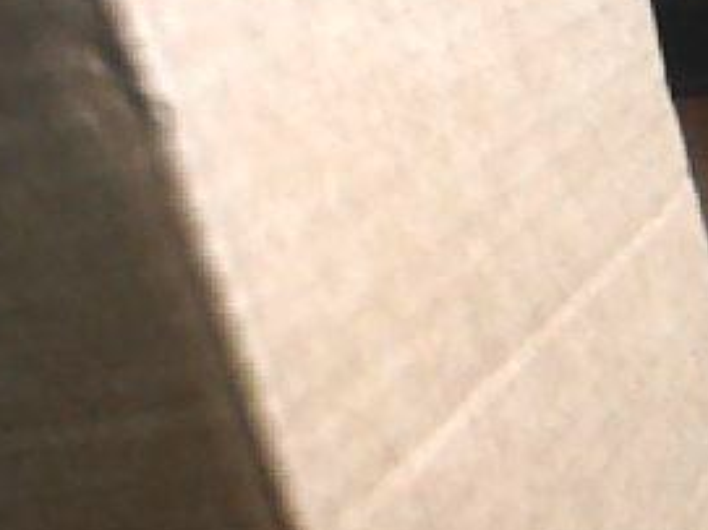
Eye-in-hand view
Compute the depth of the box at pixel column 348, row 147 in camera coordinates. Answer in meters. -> 0.12 m
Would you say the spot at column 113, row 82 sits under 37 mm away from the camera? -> no
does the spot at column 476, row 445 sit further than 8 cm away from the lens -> yes
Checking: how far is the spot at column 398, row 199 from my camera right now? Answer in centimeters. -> 12 cm
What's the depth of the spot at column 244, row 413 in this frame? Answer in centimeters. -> 10 cm
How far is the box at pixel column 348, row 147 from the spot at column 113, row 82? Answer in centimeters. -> 3 cm
